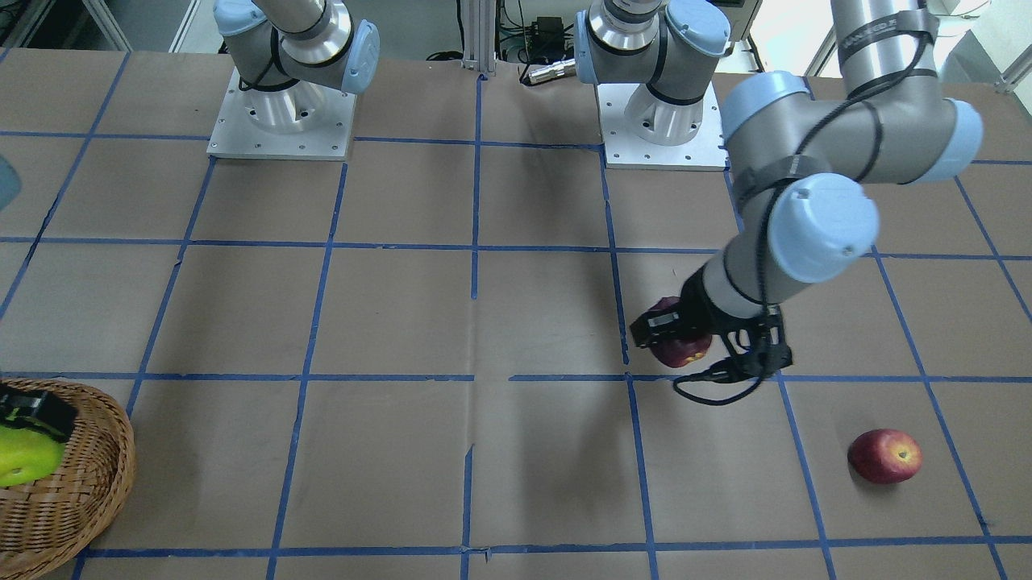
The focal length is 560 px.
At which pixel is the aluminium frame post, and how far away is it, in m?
(478, 16), 1.090 m
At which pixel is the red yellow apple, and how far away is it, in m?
(877, 454), 0.766 m
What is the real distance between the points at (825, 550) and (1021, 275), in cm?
65.4
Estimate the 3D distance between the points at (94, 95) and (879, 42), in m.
1.31
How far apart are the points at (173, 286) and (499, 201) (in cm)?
55.7
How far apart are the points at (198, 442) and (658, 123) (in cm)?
93.3
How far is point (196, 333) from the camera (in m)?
0.87
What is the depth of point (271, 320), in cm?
88.8
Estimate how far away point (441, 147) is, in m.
1.08
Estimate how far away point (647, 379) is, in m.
0.87
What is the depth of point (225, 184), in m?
1.01
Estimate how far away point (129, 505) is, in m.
0.74
